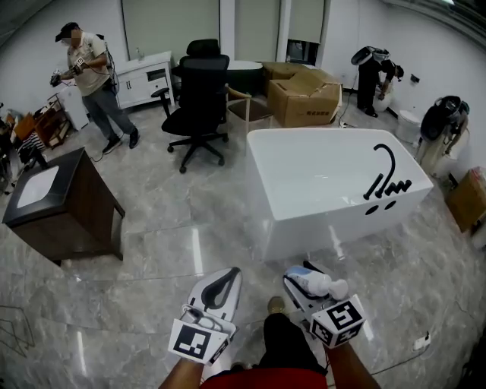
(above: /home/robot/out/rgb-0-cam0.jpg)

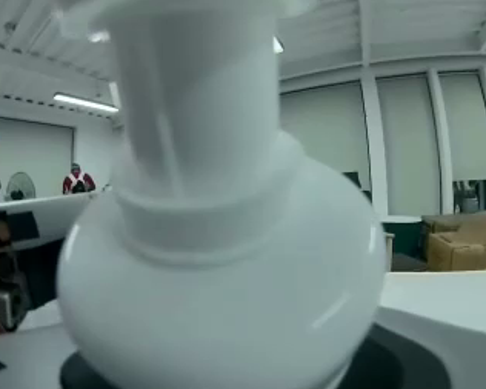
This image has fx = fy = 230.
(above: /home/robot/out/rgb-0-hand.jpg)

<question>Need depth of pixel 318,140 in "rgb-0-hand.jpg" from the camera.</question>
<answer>349 cm</answer>
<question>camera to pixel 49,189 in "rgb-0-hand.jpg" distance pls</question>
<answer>435 cm</answer>
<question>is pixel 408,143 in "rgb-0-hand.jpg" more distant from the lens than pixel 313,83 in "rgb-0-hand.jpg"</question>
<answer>nope</answer>
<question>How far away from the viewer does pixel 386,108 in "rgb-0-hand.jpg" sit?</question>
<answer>291 cm</answer>
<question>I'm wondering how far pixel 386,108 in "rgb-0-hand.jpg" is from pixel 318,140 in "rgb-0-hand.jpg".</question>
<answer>113 cm</answer>
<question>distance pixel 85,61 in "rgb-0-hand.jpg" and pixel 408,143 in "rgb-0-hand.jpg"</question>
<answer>478 cm</answer>
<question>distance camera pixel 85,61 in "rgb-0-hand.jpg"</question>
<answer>272 cm</answer>
